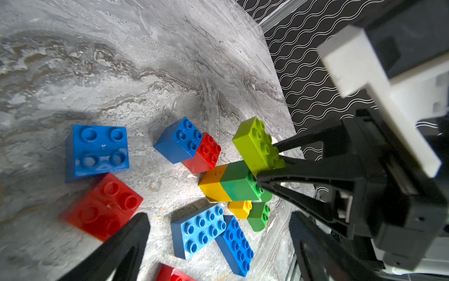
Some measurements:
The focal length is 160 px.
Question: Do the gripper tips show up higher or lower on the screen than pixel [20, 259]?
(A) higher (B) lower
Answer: (A) higher

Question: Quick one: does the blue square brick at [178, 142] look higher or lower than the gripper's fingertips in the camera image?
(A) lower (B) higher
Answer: (B) higher

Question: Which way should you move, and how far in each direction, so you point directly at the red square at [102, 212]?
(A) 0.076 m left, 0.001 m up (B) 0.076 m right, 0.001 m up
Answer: (A) 0.076 m left, 0.001 m up

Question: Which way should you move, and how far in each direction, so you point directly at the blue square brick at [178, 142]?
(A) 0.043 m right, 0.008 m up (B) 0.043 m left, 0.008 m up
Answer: (B) 0.043 m left, 0.008 m up

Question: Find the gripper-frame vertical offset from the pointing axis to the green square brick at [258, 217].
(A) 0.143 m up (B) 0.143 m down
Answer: (B) 0.143 m down

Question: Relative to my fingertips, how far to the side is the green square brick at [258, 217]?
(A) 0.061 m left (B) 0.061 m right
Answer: (B) 0.061 m right

